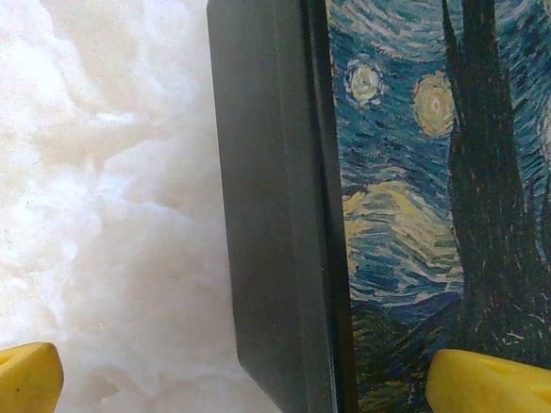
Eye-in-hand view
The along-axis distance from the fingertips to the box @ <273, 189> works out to 2.9 cm.
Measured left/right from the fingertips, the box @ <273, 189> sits 0.7 cm right.
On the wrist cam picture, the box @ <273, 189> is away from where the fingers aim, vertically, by 3.6 cm up.
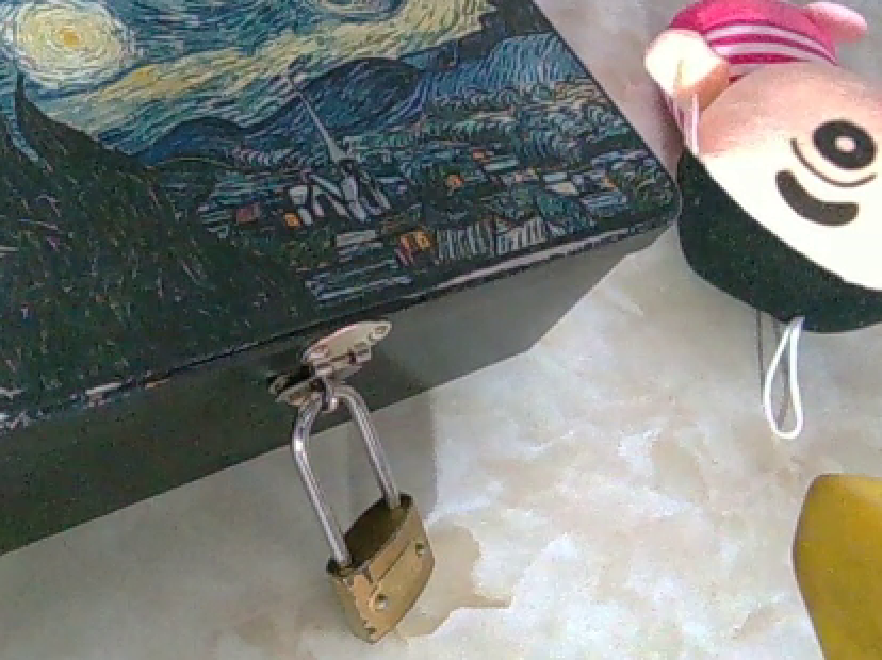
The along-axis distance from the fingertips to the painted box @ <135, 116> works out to 11.2 cm.
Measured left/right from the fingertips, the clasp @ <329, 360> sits 1.1 cm left.
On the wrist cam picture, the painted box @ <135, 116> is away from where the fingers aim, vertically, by 0.6 cm up.
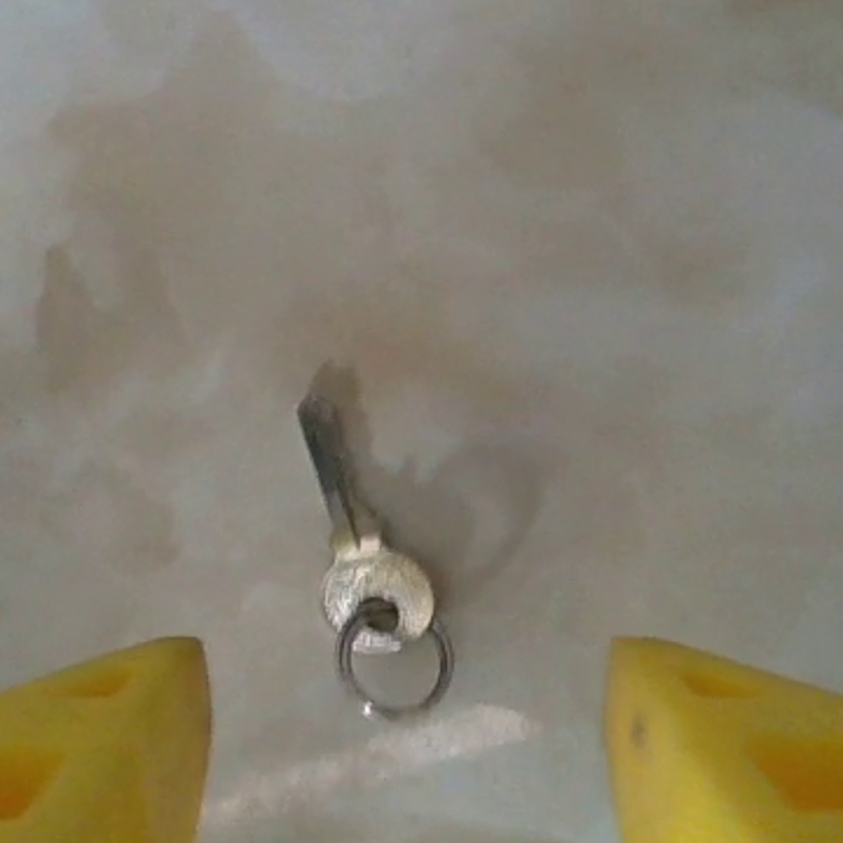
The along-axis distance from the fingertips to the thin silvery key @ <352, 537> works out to 2.9 cm.
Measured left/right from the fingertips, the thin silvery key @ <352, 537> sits 0.7 cm left.
